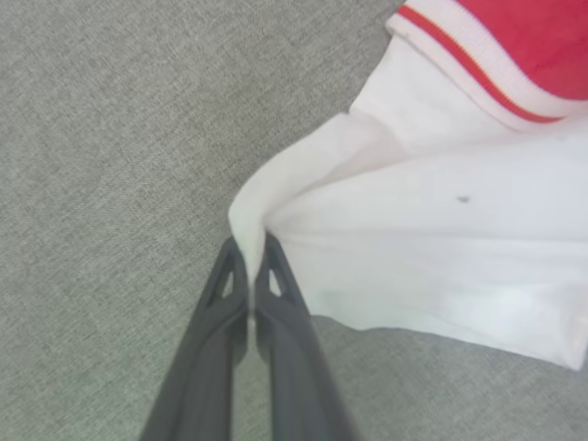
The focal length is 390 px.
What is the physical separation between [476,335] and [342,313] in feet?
0.147

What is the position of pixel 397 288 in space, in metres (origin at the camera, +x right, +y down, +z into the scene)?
(0.033, 0.022, 0.127)

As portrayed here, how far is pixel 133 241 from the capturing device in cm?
13.6

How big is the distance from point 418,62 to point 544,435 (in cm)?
13.5

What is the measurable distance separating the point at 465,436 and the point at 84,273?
145mm

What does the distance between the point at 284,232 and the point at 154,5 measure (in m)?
0.104

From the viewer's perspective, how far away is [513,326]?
0.132m

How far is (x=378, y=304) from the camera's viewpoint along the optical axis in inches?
5.08

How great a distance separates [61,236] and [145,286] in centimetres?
3.8

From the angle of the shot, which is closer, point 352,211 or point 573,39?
point 352,211

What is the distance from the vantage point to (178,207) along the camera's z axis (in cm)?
13.6

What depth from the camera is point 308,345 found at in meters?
0.071

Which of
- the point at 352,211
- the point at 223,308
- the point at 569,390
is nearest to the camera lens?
the point at 223,308

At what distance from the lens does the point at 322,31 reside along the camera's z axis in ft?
0.452

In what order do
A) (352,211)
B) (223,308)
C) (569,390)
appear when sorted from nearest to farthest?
(223,308) < (352,211) < (569,390)

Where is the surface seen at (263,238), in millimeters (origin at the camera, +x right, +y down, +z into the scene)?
(-8, 5, 102)

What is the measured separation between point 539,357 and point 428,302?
4.2cm

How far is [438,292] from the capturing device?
0.129 m

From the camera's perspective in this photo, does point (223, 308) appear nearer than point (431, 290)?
Yes

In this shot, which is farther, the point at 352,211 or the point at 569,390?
the point at 569,390

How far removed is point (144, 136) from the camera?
0.454ft

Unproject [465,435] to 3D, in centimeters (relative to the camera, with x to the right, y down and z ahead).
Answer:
(5.8, 7.3, 13.3)

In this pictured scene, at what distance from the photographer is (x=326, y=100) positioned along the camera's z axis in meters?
0.136
